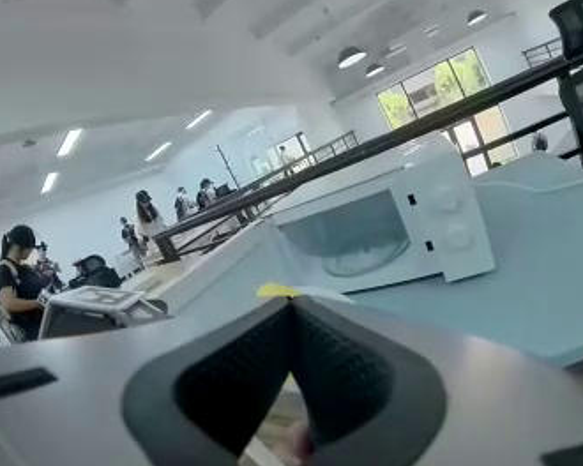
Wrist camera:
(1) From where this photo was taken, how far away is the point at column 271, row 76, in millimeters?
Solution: 4465
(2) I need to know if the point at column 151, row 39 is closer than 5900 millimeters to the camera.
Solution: Yes.
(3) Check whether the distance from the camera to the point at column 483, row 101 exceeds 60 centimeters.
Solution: Yes.
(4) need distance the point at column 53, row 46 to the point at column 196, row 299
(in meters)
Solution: 3.086
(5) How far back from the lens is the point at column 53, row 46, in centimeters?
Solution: 166.4
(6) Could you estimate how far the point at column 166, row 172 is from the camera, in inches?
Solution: 204.0
